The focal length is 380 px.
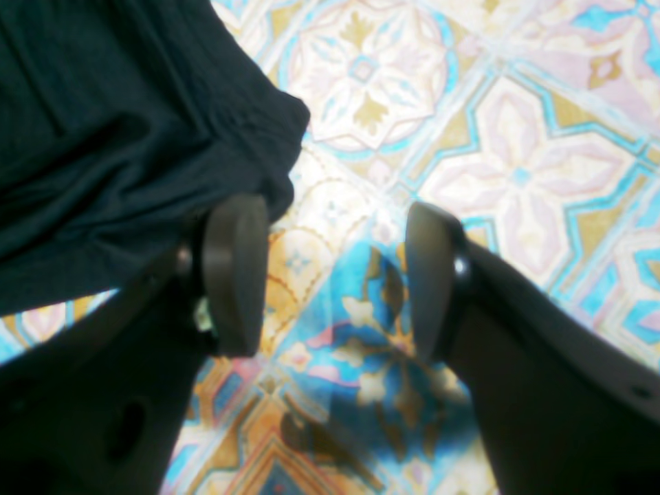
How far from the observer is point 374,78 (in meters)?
0.178

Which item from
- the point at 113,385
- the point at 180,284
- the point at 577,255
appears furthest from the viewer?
the point at 577,255

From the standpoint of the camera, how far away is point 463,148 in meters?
0.167

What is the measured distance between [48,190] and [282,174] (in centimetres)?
12.2

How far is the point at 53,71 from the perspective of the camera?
21.5 cm

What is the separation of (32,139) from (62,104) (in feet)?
0.088

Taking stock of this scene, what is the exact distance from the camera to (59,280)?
19.4cm

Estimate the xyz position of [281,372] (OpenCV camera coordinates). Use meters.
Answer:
(-0.022, 0.057, 0.173)

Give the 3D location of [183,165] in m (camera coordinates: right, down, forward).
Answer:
(-0.070, -0.039, 0.179)

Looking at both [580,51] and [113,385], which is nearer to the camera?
[113,385]

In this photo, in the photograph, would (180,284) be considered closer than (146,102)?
Yes

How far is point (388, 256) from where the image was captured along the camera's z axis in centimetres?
17.0

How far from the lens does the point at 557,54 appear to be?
16.4 cm

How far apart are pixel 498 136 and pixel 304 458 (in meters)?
0.167

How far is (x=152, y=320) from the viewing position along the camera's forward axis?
0.072 m

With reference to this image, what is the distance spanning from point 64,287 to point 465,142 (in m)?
0.211

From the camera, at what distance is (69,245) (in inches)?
7.50

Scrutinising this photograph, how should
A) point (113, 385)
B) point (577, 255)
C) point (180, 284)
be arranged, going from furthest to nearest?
1. point (577, 255)
2. point (180, 284)
3. point (113, 385)

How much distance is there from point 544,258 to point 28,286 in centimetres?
25.3

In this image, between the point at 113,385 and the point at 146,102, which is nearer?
the point at 113,385

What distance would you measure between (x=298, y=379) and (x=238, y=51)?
163 mm

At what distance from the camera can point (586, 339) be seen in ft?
0.204

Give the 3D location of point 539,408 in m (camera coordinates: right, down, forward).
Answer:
(0.036, 0.028, 0.064)
